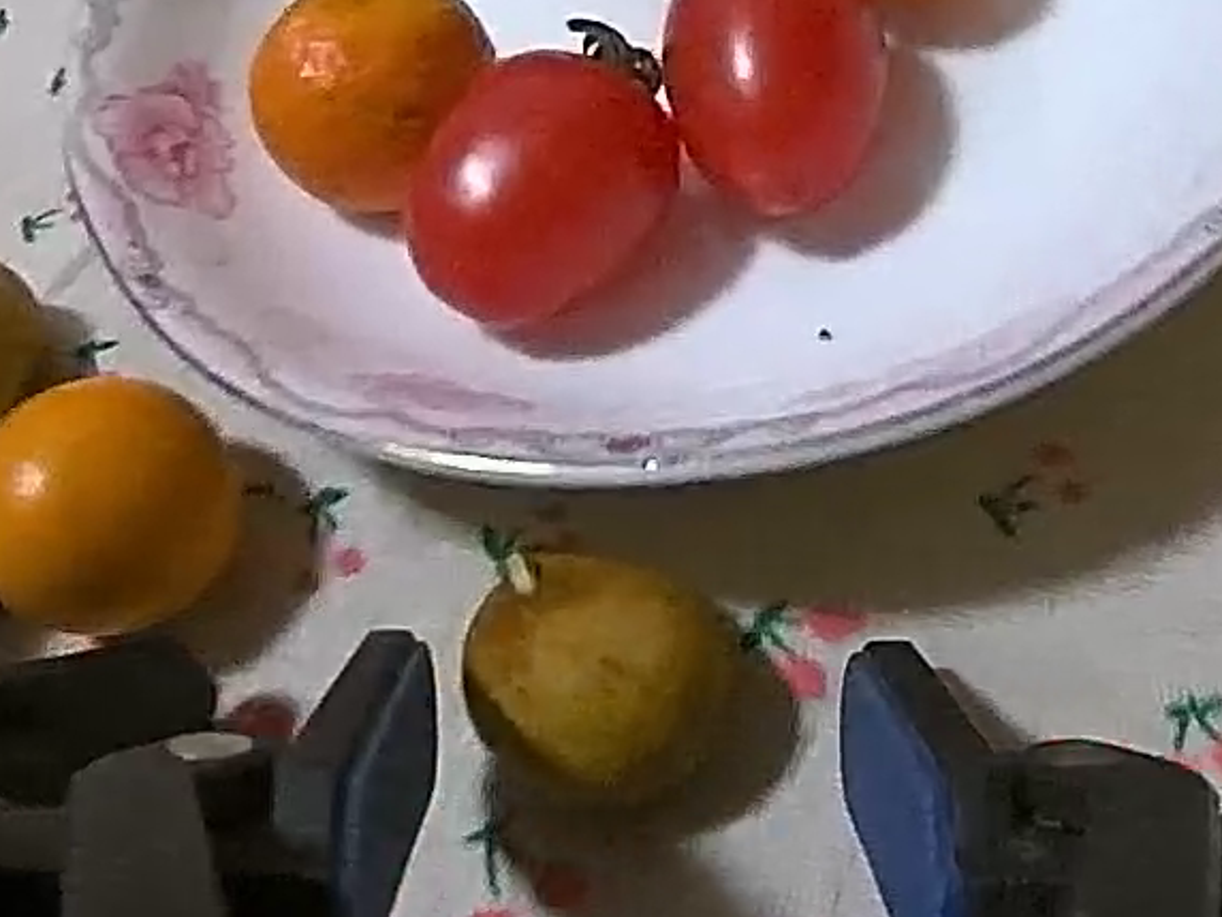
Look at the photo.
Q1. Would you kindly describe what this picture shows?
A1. An open gripper is positioned around a round fruit on a patterned cloth, near a floral-decorated plate and several other orange and red fruits.

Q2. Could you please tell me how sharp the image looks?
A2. Somewhat soft and grainy.

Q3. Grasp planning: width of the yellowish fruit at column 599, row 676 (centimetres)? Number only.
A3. 2.9

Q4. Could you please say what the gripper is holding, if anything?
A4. Nothing; its jaws are open.

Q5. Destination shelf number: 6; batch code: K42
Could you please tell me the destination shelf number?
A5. The destination shelf number is 6.

